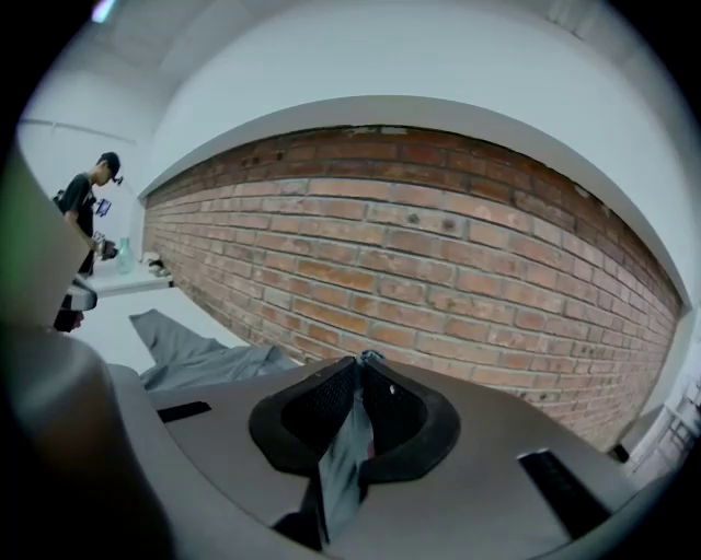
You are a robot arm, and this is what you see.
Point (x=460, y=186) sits 33.5 cm from the camera.
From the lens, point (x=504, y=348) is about 33.6 cm away.
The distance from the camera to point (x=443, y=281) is 36.9 cm.
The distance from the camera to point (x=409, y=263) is 38.6 cm.
